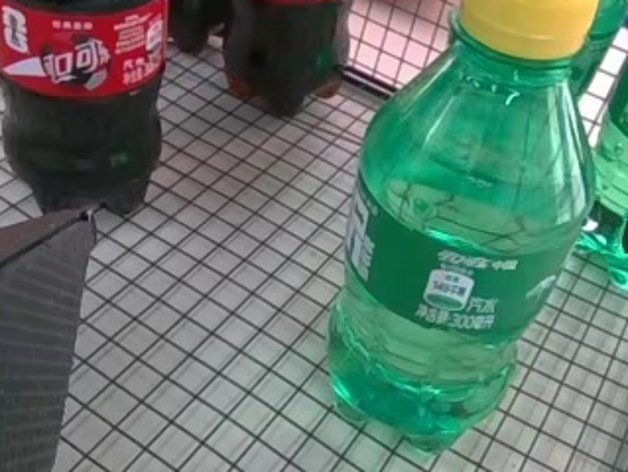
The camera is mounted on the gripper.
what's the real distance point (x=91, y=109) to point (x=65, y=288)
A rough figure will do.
8 inches
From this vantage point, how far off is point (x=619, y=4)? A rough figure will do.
11 inches
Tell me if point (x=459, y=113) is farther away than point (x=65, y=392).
yes
